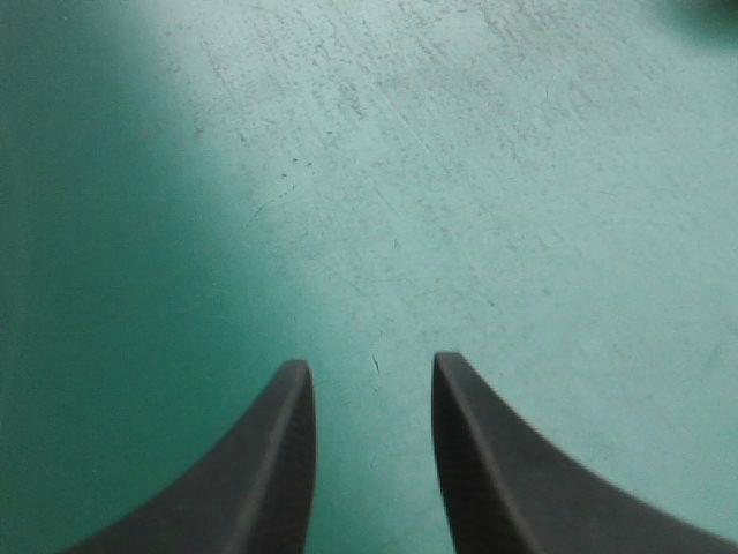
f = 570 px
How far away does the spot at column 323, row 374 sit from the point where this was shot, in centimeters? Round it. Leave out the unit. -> 27
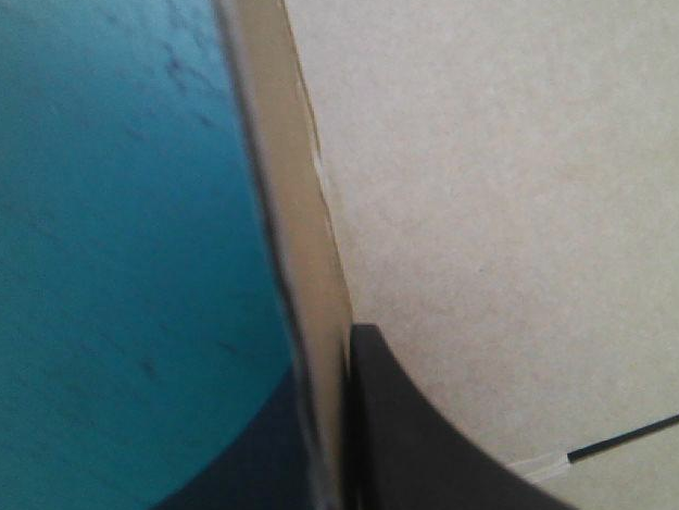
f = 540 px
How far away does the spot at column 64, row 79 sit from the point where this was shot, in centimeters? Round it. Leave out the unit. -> 19
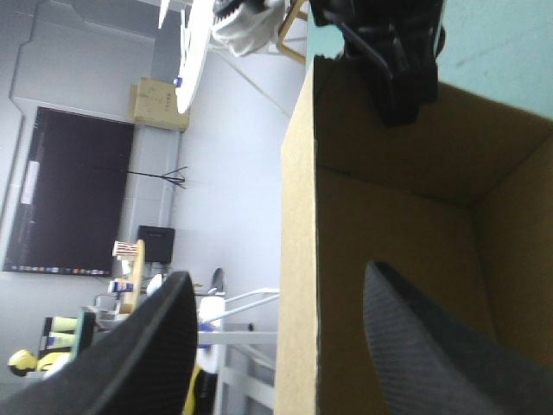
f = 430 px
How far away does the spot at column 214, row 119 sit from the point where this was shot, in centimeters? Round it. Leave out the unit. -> 509
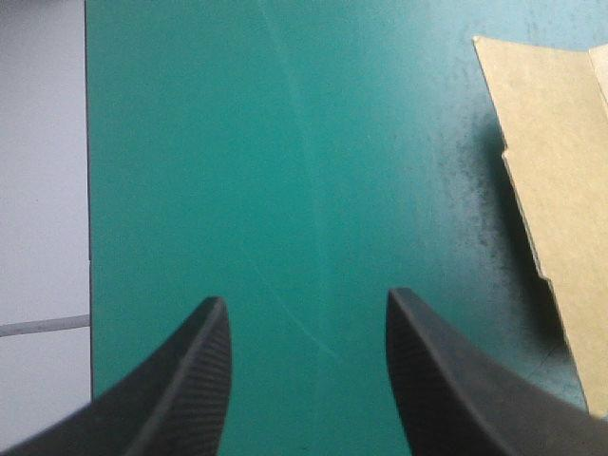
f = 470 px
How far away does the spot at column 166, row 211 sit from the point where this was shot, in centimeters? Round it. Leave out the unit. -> 38
